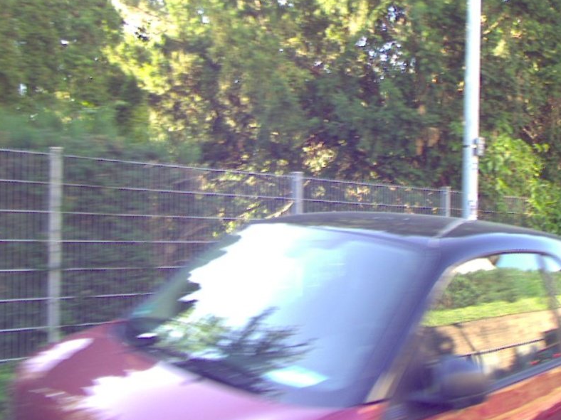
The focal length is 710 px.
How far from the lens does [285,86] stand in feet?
27.5

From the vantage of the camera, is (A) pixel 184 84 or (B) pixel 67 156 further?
(A) pixel 184 84

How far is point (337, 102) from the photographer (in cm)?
892

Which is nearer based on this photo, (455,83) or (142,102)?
(455,83)

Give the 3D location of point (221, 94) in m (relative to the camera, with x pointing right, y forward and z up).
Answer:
(-1.02, 12.04, 1.89)

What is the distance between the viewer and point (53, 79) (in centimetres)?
997

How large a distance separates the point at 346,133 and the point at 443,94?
1.26m

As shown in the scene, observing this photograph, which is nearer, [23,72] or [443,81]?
[443,81]

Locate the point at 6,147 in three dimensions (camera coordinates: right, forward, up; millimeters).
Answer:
(-1943, 4913, 428)

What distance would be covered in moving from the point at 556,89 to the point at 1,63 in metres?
7.44

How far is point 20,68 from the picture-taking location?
886 centimetres

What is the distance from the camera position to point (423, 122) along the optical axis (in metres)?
8.53

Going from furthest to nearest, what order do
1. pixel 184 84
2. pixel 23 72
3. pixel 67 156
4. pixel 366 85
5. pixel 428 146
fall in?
pixel 184 84, pixel 366 85, pixel 23 72, pixel 428 146, pixel 67 156

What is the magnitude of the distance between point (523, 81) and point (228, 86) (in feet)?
13.6

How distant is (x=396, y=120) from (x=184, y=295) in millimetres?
5733

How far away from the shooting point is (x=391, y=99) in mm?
8833

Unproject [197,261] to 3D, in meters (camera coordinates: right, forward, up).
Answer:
(-0.37, 3.11, -0.22)

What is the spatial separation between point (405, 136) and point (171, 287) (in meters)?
6.10

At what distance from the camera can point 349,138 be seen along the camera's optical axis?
896cm

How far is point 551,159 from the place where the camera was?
1107 centimetres

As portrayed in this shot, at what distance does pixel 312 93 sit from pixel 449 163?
2.06 m

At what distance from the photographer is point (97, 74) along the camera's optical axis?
10.3 m

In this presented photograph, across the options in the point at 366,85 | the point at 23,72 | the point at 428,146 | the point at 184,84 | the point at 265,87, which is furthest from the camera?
the point at 184,84
